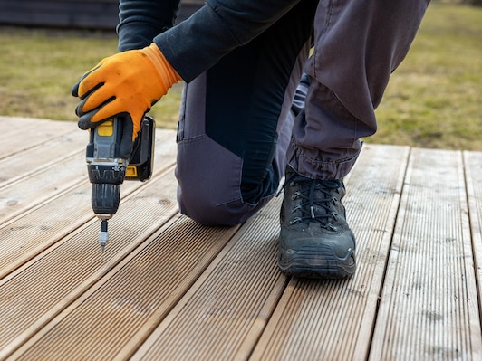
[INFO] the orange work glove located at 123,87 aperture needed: 0.11 metres
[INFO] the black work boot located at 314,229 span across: 0.10 metres
